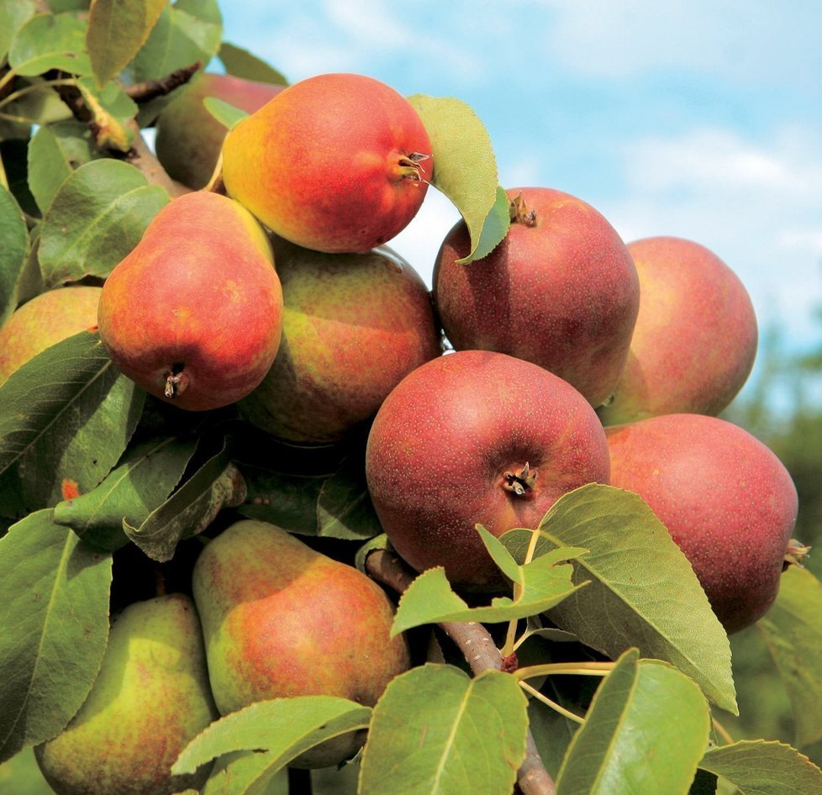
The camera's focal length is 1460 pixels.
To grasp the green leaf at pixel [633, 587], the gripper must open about 4.2 centimetres.
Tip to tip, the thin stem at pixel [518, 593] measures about 4.0 centimetres.
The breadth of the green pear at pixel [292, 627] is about 6.5 centimetres.
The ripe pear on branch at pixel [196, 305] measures 6.8 centimetres across.
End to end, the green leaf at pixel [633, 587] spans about 8.7 centimetres.
